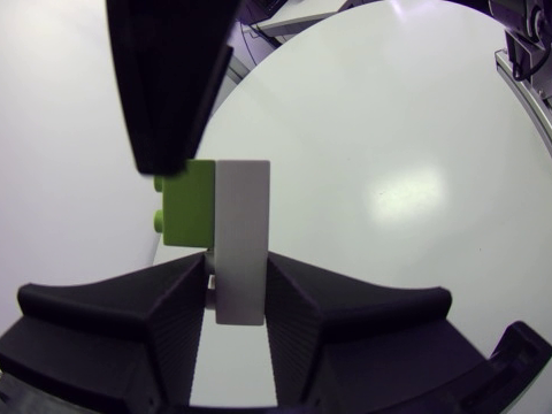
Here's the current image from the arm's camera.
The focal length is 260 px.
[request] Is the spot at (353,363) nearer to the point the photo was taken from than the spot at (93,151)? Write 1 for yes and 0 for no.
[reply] 1
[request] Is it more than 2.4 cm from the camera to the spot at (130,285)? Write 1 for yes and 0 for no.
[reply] 1
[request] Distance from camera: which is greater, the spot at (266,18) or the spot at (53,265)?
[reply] the spot at (266,18)
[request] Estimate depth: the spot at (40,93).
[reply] about 44.1 cm
